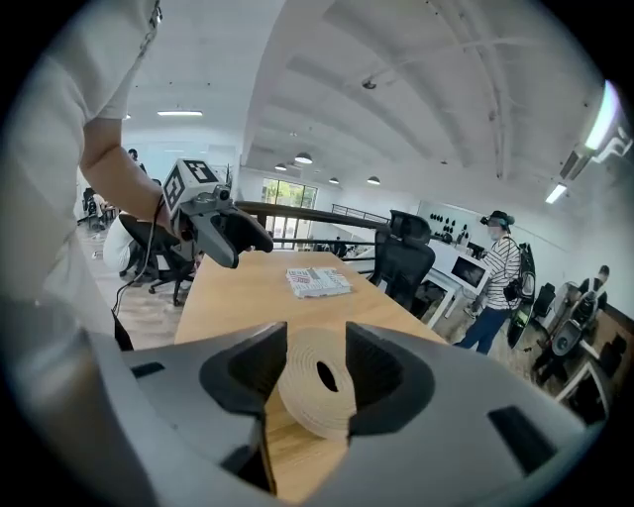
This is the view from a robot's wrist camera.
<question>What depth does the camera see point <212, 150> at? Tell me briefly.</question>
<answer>The camera sees point <212, 150> at a depth of 11.8 feet.</answer>
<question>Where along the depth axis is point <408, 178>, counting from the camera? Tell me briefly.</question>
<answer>The distance between the lens and point <408, 178> is 17.5 feet.</answer>
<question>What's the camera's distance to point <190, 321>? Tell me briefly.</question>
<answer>Point <190, 321> appears at a camera distance of 1.0 feet.</answer>
